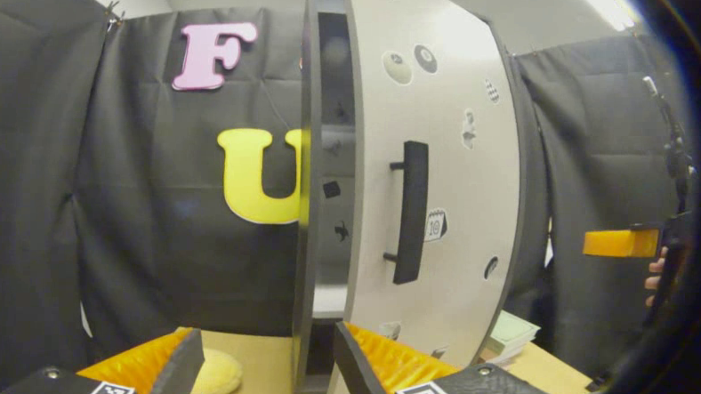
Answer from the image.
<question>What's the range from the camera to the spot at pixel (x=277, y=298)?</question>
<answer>830 mm.</answer>
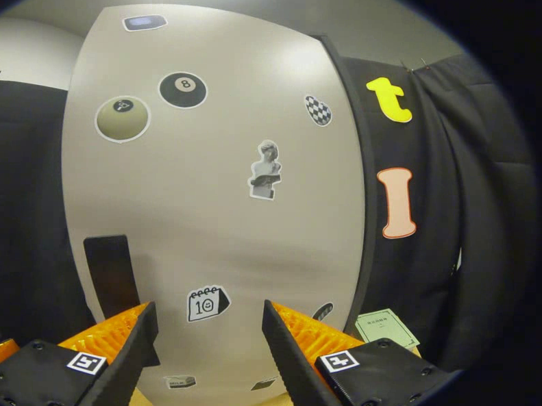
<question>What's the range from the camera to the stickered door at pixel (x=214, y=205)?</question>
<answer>185 mm.</answer>
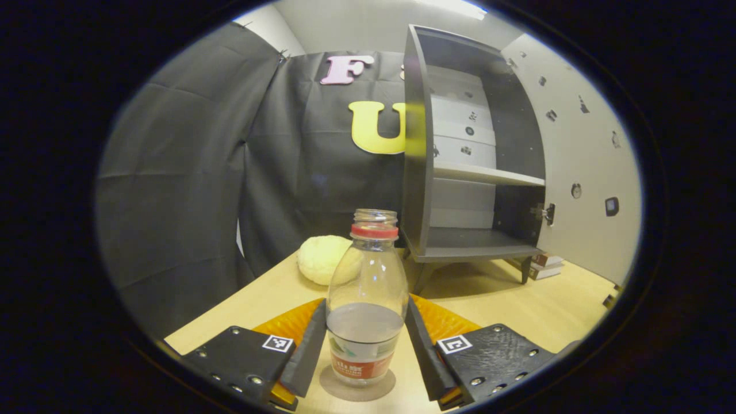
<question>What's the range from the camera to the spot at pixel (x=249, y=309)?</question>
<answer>281 mm.</answer>
